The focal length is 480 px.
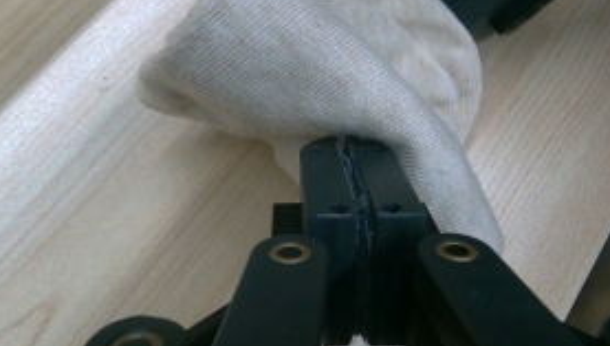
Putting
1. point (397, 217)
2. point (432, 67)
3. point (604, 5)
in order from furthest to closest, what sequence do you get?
point (604, 5) → point (432, 67) → point (397, 217)

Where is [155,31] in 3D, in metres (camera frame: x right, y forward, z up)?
(-0.043, 0.139, 0.041)

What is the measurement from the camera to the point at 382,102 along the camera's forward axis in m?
0.08

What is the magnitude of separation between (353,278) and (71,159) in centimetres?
9.1

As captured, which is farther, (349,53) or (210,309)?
(210,309)

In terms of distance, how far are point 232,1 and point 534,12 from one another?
0.299 feet

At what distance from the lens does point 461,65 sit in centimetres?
11.1

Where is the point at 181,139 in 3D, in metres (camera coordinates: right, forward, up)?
(-0.035, 0.135, 0.009)

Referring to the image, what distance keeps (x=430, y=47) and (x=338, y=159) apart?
0.140 ft

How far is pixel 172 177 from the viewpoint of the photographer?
0.13 meters

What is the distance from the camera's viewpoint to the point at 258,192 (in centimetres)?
13.6

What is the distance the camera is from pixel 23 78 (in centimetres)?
13.0

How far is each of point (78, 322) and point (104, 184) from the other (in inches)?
1.43

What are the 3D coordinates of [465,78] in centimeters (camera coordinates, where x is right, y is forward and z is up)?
(3.7, 11.1, 2.2)

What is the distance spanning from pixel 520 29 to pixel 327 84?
11.5 cm

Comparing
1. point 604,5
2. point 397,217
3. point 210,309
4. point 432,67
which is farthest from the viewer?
point 604,5

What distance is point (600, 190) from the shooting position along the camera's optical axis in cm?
15.9

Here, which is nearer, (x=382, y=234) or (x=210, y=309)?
(x=382, y=234)

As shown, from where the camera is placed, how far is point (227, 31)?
7.8cm

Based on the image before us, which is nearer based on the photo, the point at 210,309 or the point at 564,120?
the point at 210,309

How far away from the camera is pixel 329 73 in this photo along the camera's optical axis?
0.266 feet

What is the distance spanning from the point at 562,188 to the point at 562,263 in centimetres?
2.5

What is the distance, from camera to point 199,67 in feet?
0.27
